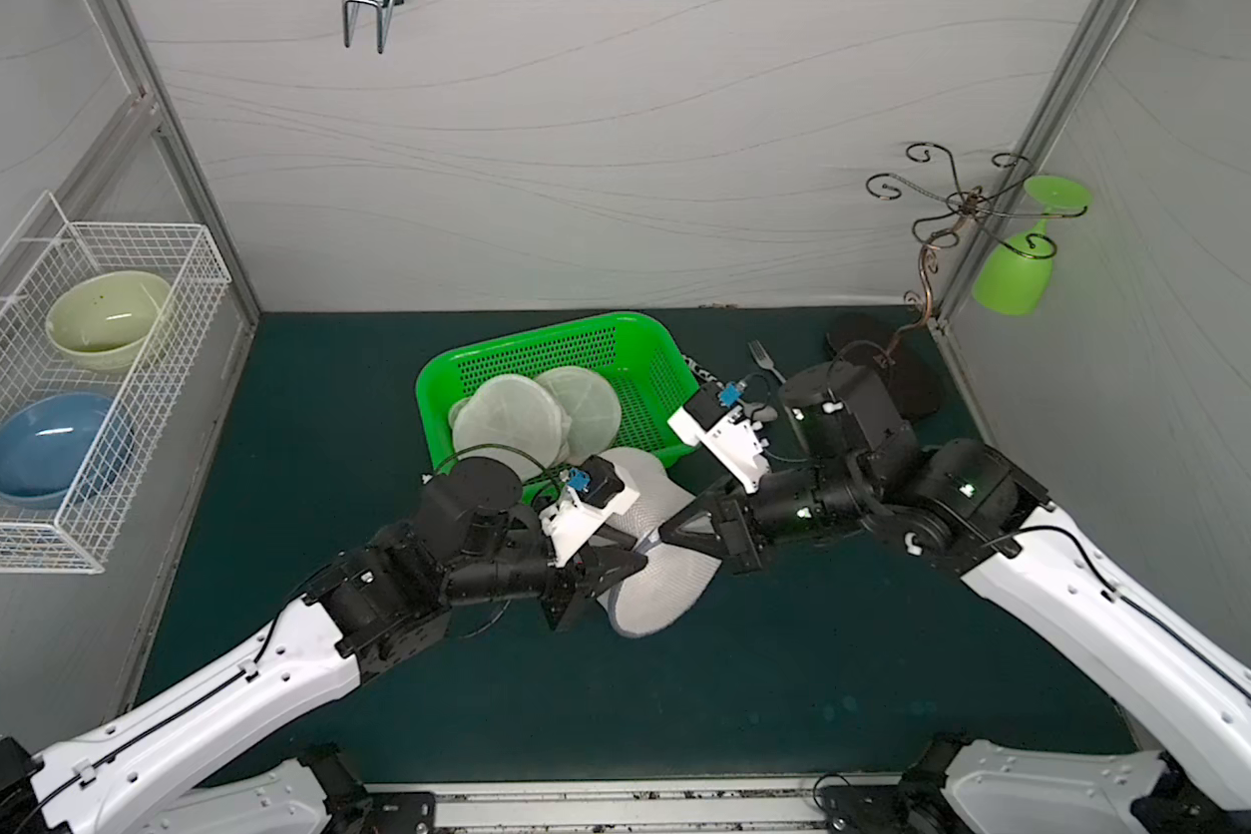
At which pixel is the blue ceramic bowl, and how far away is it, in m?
(35, 454), 0.659 m
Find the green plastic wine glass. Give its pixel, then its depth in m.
(1016, 275), 0.965 m
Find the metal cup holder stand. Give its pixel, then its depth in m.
(974, 203), 0.917 m
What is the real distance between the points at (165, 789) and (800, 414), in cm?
46.9
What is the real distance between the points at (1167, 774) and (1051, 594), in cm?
19.1
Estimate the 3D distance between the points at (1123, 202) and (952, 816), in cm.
73.0
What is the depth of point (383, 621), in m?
0.506
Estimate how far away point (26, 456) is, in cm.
64.9
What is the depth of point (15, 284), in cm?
70.5
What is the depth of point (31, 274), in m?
0.720
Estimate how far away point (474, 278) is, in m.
1.231
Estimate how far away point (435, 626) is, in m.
0.527
